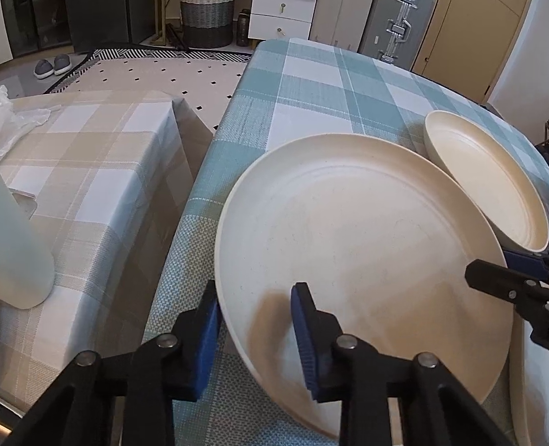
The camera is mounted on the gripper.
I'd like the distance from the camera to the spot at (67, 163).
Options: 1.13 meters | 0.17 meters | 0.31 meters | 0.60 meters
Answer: 0.31 meters
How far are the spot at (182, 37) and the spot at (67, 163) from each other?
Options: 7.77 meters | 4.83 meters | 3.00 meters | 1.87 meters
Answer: 1.87 meters
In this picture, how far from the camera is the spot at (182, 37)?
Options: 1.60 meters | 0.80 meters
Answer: 1.60 meters
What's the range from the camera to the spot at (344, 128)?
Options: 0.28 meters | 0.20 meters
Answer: 0.28 meters
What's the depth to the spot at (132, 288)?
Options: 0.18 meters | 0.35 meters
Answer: 0.35 meters
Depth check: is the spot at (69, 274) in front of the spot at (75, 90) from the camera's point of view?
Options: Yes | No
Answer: Yes
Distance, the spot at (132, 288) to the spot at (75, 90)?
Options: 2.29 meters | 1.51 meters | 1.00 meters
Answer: 1.51 meters
